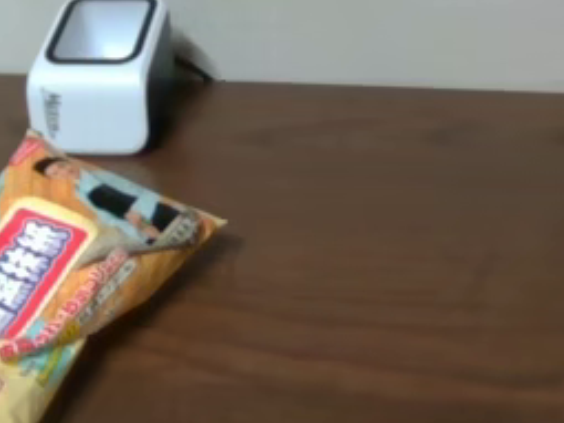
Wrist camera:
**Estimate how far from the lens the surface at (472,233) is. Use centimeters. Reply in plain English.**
Seen from the camera, the surface at (472,233) lies at a depth of 41.7 centimetres.

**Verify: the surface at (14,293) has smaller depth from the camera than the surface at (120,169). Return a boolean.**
True

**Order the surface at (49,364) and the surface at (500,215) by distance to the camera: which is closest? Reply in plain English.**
Looking at the surface at (49,364) and the surface at (500,215), what sits nearer the lens is the surface at (49,364).

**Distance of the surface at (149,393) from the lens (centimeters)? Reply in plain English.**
The camera's distance to the surface at (149,393) comes out to 32.7 centimetres.

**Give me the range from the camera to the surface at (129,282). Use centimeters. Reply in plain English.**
Seen from the camera, the surface at (129,282) lies at a depth of 34.2 centimetres.

